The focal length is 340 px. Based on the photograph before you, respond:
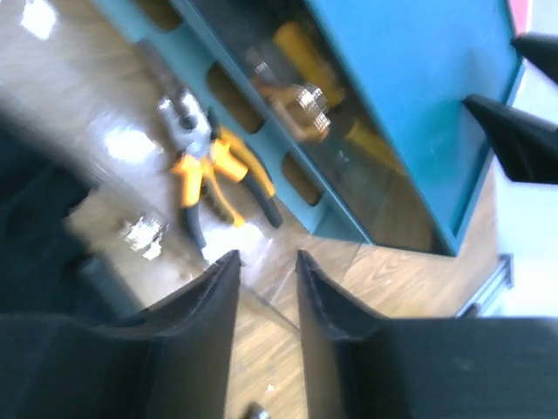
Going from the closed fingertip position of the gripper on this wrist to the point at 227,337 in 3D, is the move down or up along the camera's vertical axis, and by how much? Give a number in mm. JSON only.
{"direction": "down", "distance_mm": 20}

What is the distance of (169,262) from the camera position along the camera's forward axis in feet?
0.92

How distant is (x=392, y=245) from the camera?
30.1 cm

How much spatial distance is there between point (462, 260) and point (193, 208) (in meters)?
0.59

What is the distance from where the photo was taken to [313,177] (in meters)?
0.28

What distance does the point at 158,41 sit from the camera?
0.26 metres

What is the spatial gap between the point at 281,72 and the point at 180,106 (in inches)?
3.22

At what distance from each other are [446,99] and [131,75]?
0.766 feet

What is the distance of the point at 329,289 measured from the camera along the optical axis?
0.319 feet

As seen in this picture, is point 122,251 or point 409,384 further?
point 122,251

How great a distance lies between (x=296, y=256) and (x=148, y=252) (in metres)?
0.16

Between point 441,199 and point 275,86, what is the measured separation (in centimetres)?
14.3

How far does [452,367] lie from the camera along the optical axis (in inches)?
1.19

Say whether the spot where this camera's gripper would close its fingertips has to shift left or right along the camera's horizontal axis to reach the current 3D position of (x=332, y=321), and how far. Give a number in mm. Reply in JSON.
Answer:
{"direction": "right", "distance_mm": 17}

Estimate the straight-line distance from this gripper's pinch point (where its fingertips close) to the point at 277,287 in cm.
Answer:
21.9

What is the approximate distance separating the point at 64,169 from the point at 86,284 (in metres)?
0.08

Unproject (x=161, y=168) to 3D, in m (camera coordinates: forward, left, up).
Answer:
(0.273, 0.096, 0.036)

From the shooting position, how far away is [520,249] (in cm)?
80.1

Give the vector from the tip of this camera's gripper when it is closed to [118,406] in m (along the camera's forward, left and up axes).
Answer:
(-0.104, 0.015, -0.007)

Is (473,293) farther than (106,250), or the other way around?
(473,293)

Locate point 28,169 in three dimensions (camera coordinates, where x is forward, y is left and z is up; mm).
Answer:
(189, 141, 25)

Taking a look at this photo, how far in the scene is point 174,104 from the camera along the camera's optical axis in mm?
255

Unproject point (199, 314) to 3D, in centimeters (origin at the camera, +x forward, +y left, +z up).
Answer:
(8.0, 1.9, -2.4)

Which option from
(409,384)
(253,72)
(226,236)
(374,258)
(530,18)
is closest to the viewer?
(409,384)

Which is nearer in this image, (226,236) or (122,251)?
(122,251)

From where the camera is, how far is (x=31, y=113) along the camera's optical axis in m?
0.22

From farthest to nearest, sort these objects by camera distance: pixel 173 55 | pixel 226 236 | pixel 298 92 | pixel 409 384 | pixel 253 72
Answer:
1. pixel 226 236
2. pixel 173 55
3. pixel 253 72
4. pixel 298 92
5. pixel 409 384
